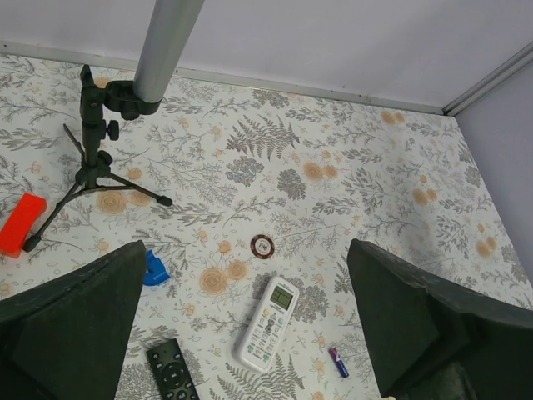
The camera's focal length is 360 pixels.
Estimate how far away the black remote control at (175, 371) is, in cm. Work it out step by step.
Physical span ≈ 3.8 cm
Endpoints: (156, 379), (187, 368)
Apparent span = sqrt((187 - 156)^2 + (379 - 368)^2) = 33 px
Distance from the camera = focal length * physical span / apparent span = 360 * 3.8 / 33 = 41.5 cm
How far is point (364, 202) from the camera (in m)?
0.690
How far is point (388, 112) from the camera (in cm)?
84.2
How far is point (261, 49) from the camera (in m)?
0.658
